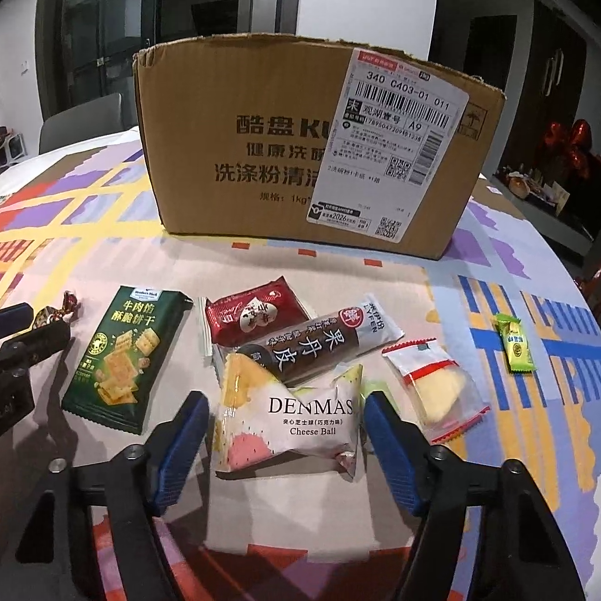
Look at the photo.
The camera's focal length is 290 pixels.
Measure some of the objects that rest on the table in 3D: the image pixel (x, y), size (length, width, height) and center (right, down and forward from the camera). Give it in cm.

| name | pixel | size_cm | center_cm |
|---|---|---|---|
| fruit leather snack bar | [259, 419] | [5.8, 4.7, 3.0] | [-0.5, 5.0, 11.1] |

